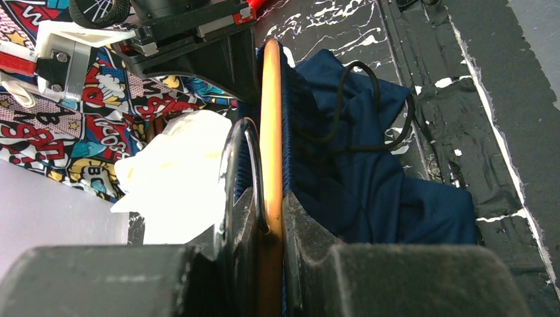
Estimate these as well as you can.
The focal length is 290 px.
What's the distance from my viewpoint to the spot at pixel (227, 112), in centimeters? 58.2 centimeters.
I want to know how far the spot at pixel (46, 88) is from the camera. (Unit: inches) 7.0 inches.
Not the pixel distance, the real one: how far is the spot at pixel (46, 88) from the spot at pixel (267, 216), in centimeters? 16.9 centimeters.
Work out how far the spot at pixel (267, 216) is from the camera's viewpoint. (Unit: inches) 4.7 inches.
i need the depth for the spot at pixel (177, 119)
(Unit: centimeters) 64.6 centimeters.
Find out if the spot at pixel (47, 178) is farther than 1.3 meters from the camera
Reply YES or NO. NO.
